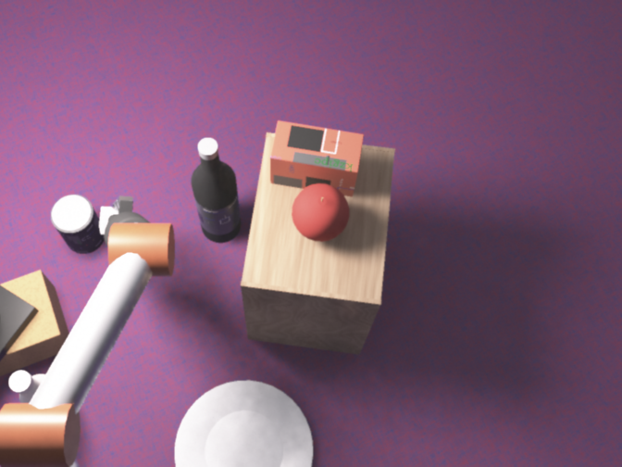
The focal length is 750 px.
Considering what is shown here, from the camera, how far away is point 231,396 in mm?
1284

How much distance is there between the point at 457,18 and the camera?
163.4 cm

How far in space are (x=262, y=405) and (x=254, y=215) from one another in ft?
1.204

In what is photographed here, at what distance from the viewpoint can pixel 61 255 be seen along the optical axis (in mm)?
1384

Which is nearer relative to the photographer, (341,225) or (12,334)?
(341,225)

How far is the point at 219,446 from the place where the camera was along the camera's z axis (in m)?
1.259

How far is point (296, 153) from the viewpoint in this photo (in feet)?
3.478

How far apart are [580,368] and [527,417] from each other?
13.7cm

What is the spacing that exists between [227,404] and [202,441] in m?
0.074

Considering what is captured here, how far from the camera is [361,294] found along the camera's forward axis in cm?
106.8

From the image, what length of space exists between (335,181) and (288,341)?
35.8cm

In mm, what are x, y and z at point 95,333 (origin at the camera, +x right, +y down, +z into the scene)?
(-265, 122, 910)

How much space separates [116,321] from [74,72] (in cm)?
79.4

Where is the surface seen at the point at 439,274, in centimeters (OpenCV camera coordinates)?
(23.9, 7.7, 140.1)

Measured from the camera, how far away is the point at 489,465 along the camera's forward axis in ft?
4.168

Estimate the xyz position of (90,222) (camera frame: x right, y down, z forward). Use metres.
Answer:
(-0.388, -0.019, 1.301)

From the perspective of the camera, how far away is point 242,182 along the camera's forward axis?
57.43 inches

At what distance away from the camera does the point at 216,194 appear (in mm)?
1227

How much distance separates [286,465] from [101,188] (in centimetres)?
63.0
